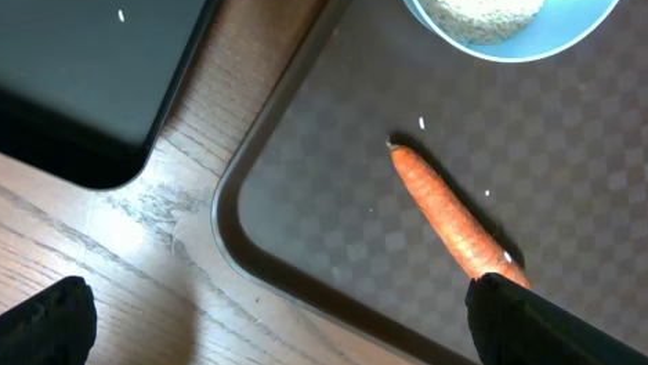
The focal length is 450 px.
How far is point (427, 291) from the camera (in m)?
0.293
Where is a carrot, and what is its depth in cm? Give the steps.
Pixel: (482, 257)
Edge pixels: (439, 234), (466, 210)
Size in pixels = sqrt((466 - 439)^2 + (234 - 210)^2) = 36 px
Physical size ≈ 2.1 cm
Distance = focal length * physical size / size in pixels = 450 * 2.1 / 36 = 26.2 cm
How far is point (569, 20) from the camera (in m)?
0.231
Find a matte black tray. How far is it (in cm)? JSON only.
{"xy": [568, 137], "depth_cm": 27.8}
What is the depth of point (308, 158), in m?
0.270
